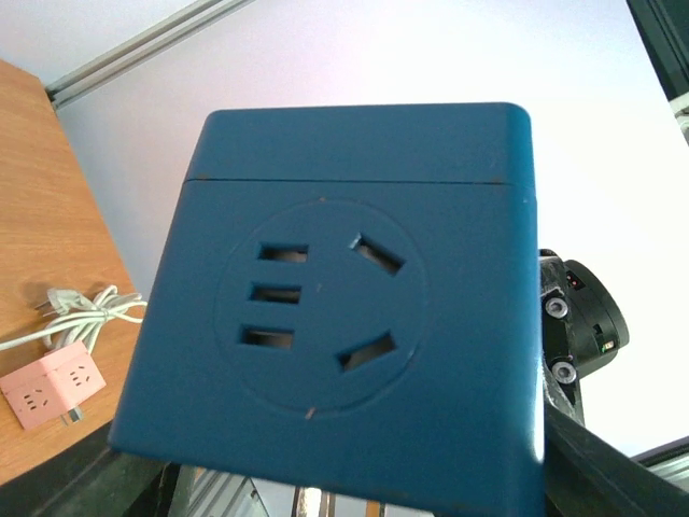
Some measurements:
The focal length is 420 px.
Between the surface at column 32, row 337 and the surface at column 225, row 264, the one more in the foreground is the surface at column 225, row 264.
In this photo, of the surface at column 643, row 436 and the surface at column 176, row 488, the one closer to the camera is the surface at column 176, row 488.
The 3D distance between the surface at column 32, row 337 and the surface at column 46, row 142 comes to 0.347 m.
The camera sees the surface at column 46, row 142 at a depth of 0.644 m.
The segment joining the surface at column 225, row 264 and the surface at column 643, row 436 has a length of 0.846 m.
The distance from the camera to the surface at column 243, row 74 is 0.726 m.
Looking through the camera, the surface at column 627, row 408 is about 0.679 m away.
